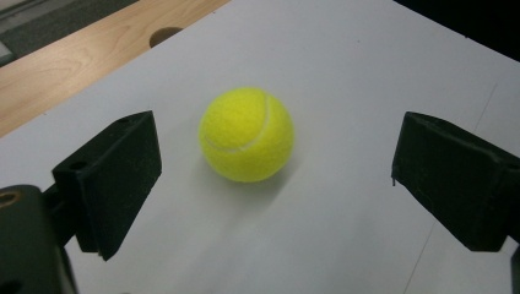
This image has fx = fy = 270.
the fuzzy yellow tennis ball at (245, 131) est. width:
6 cm.
